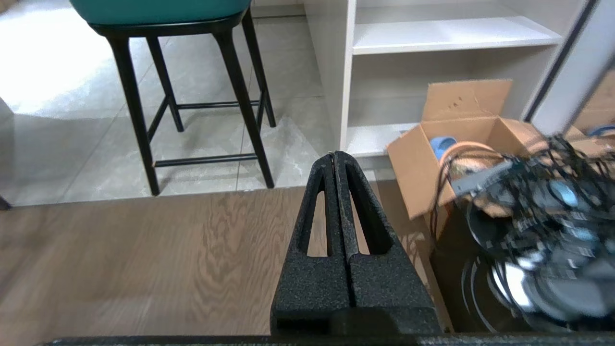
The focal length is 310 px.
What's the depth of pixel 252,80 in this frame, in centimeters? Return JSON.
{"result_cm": 164.8}

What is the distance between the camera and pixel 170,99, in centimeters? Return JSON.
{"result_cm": 119.7}

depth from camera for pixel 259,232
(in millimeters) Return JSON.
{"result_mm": 948}

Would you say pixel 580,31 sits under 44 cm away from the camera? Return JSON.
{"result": false}

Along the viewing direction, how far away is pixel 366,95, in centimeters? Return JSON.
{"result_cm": 123.6}

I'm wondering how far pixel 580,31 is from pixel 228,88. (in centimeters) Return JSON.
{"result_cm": 137.8}

